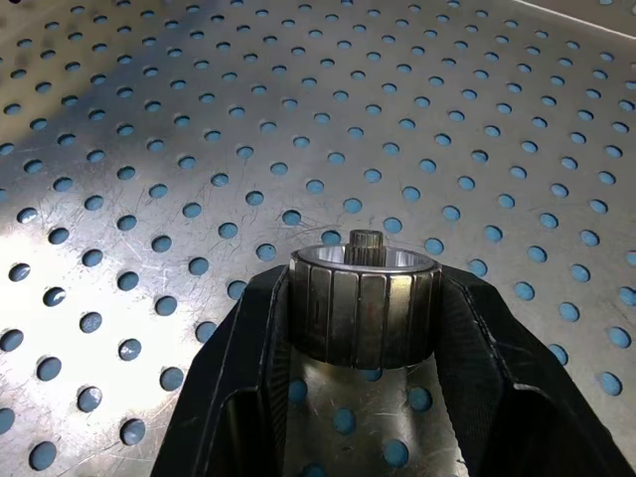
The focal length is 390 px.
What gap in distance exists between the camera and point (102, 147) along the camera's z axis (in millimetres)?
154

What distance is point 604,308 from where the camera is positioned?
12.8 cm

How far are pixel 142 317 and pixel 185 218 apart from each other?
0.037 metres

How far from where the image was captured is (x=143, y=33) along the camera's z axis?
19.2 centimetres

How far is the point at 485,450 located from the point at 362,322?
0.103 feet

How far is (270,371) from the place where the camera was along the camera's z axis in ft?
0.214

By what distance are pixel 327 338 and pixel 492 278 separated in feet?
0.241

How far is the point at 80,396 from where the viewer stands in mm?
106

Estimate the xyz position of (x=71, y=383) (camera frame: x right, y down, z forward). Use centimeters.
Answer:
(-6.8, 4.0, 10.7)

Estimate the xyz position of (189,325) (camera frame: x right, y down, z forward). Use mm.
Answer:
(-38, 26, 118)

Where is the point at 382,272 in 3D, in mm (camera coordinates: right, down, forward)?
(14, 7, 82)

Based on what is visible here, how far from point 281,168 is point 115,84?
0.294 ft

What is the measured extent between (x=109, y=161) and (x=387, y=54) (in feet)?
0.443

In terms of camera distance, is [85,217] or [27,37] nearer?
[85,217]

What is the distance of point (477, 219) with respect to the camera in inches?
5.63

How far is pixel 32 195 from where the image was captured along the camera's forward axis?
14.0 centimetres

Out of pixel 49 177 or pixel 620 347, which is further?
pixel 49 177

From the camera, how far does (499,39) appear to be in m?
0.201

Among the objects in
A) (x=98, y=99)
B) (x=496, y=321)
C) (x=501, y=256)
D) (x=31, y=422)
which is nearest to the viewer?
(x=496, y=321)

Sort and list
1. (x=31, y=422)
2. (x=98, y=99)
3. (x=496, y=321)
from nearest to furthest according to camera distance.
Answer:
(x=496, y=321) → (x=31, y=422) → (x=98, y=99)

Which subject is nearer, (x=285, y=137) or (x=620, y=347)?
(x=620, y=347)

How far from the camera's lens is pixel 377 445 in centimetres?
10.2

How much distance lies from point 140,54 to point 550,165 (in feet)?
0.622
